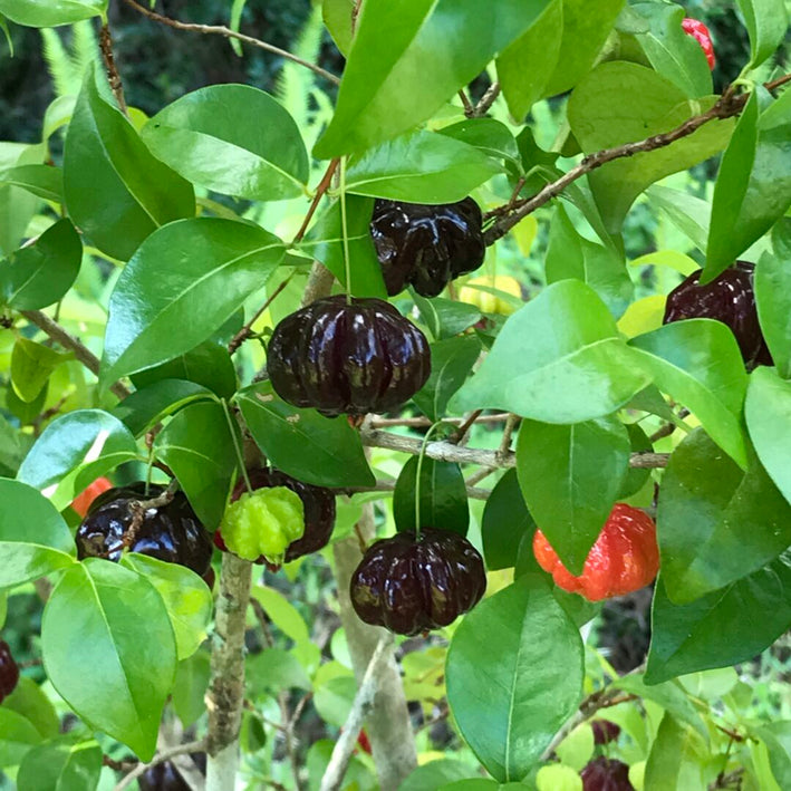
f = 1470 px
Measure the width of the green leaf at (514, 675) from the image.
25mm.

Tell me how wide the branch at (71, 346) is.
3mm.

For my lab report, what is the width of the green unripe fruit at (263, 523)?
15mm.

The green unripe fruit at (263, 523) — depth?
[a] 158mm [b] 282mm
[b] 282mm

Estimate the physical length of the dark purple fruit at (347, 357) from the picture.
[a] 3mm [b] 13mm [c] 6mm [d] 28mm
[d] 28mm

